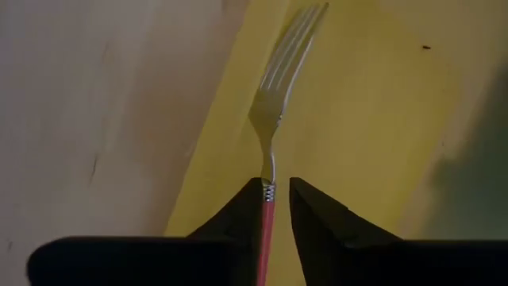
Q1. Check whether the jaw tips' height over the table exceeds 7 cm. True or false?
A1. false

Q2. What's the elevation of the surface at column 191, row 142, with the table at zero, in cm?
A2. It's 0.0 cm up.

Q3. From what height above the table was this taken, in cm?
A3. The camera is at 13.1 cm.

